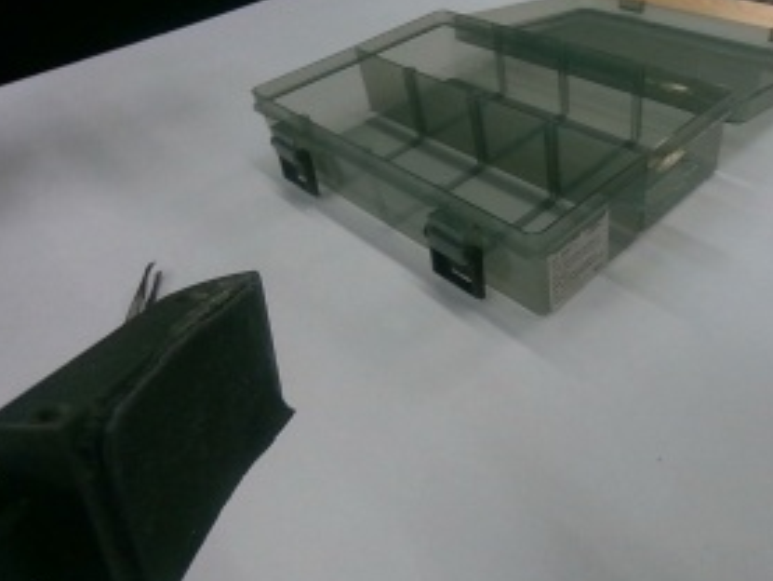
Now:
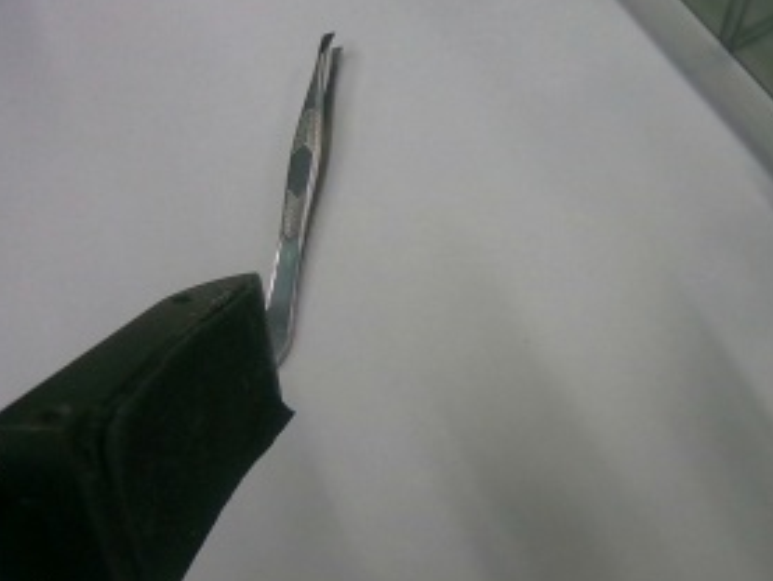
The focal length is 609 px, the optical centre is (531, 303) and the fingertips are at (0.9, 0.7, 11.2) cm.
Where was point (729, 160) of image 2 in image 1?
[394, 274]
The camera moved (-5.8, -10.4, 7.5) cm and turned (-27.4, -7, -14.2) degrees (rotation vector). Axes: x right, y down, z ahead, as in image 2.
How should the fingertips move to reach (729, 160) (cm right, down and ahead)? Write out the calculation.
Match in image 1: (394, 274)
Lens distortion: small
Without the rotation = (394, 274) rotated by (27.4, 7, 14.2) degrees = (508, -74)
Shift in y = -74 - 160 = -234 px
Pixels from centre = -74 - 303 = -377 px
Depth = (focal length * move down - pixels from centre * move ahead) / shift = (609 * (-10.4) - (-377) * 7.5) / (-234) = (-6333.6 - (-2827.5)) / (-234) = -3506.1 / (-234) = 15.0 cm
Right of the camera = (x - centre x) * depth / focal length = (729 - 531) * 15.0 / 609 = 4.9 cm
Down from the camera = (y - centre y) * depth / focal length = (160 - 303) * 15.0 / 609 = -3.5 cm
From the fingertips = (right, down, depth) - fingertips = (4.9, -3.5, 15.0) - (0.9, 0.7, 11.2) = (4.0, -4.2, 3.8) cm
Between the fingers? no
